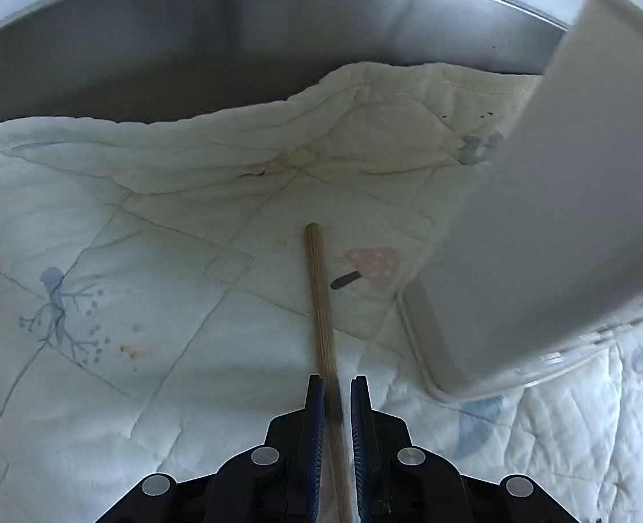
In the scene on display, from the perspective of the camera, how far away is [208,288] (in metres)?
0.14

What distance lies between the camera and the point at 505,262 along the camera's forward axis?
94 millimetres

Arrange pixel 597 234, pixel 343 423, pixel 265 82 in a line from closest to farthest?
1. pixel 597 234
2. pixel 343 423
3. pixel 265 82

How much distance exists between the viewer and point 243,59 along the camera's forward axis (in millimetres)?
125

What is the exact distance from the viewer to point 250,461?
0.07 meters

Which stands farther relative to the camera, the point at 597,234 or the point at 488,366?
the point at 488,366

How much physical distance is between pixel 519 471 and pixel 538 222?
10.9 centimetres

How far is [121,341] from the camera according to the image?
4.79 inches

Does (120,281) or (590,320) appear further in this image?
(120,281)

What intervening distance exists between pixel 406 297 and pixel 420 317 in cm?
1.2

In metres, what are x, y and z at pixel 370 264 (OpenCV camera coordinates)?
(0.022, 0.001, 0.156)

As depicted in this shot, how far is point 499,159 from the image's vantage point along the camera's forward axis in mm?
92

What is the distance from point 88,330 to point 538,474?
0.20 meters

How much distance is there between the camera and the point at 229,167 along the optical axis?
0.15m

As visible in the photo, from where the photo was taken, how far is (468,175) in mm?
199

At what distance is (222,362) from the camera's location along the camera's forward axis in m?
0.12

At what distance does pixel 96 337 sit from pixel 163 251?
4.7cm

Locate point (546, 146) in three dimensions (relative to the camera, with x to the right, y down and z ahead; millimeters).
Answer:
(56, -31, 73)

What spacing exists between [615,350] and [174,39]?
0.27m

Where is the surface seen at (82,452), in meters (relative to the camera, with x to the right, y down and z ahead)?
(-0.092, 0.068, 0.096)

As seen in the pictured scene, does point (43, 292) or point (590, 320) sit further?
point (43, 292)

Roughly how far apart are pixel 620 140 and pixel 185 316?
149mm

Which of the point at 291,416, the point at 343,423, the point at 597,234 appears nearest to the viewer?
the point at 597,234
